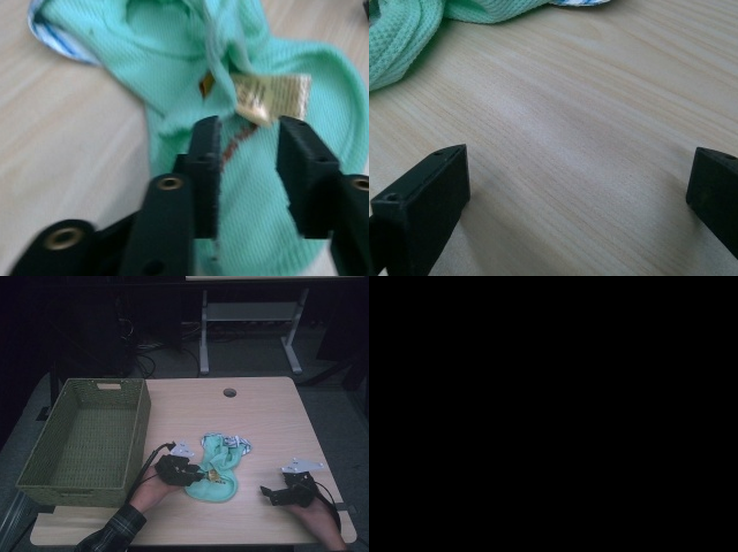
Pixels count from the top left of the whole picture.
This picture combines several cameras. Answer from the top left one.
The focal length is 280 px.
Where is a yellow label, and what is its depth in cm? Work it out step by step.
Location: (270, 96)
Opposite edges: (270, 125), (271, 76)
Size in pixels = √((271 − 270)² + (125 − 76)²) = 49 px
True size ≈ 2.6 cm
Depth = focal length × true size / size in pixels = 280 × 2.6 / 49 = 14.9 cm
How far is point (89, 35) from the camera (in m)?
0.167
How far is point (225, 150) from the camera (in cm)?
15.2
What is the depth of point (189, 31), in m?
0.177
